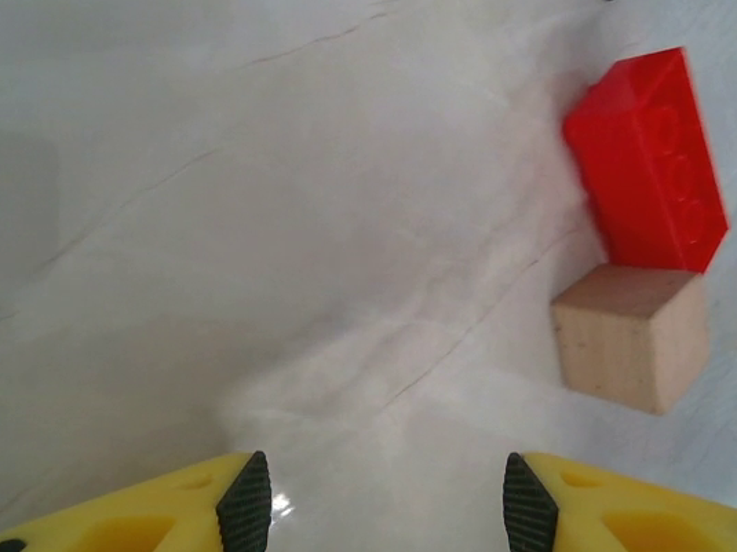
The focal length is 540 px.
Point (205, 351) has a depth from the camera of 3.8 inches.
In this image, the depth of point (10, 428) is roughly 3.1 inches.
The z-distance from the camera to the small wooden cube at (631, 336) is 5.4 inches.
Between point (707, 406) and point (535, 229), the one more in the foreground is point (535, 229).
